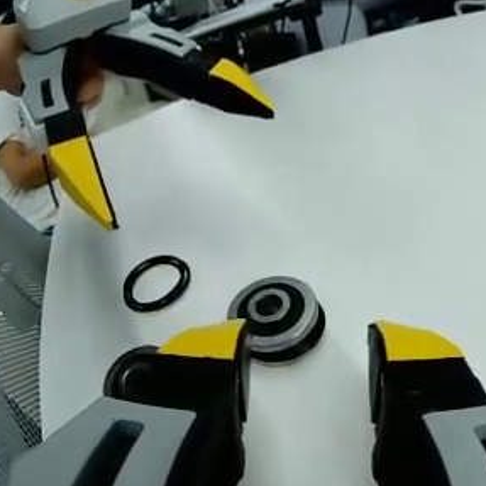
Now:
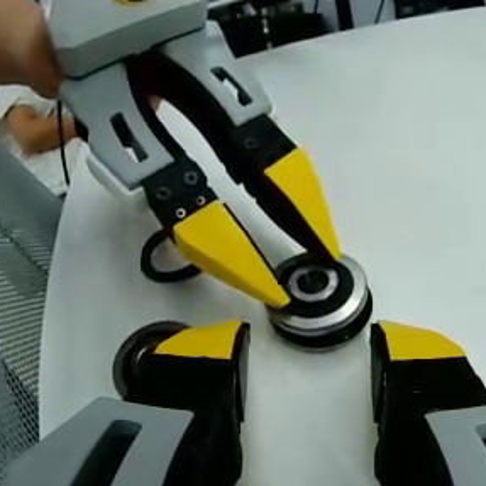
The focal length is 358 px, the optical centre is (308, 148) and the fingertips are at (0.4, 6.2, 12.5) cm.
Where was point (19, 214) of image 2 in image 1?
[8, 250]
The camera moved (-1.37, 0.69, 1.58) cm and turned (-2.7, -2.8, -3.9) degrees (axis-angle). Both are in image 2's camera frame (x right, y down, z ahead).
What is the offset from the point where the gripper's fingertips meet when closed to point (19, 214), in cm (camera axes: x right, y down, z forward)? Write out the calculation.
In image 1: (8, 250)
Lens distortion: too large to triangulate
Estimated depth ≈ 21.4 cm
Right of the camera ≈ -23.1 cm
Down from the camera ≈ 5.3 cm
Offset = (right, down, depth) - fingertips = (-23.1, 5.3, 21.4) - (0.4, 6.2, 12.5) = (-23.5, -0.9, 8.9) cm
Between the fingers? no
